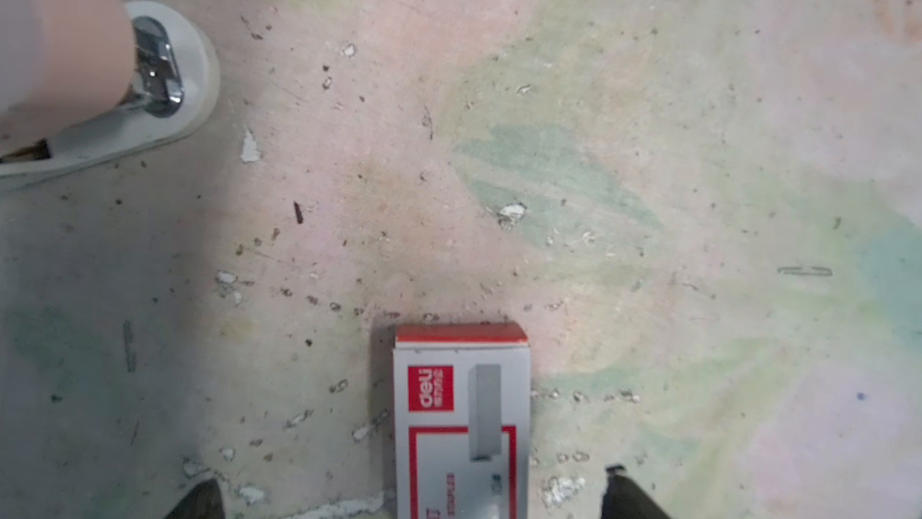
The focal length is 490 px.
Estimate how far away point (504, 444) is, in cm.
11.1
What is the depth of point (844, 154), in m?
0.114
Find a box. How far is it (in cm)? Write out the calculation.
Location: (459, 451)
Opposite edges: (395, 454), (528, 450)
Apparent span = √((528 - 395)² + (454 - 450)²) = 133 px
True span ≈ 3.0 cm
Distance = focal length × true span / apparent span = 490 × 3.0 / 133 = 11.1 cm
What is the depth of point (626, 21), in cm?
11.1
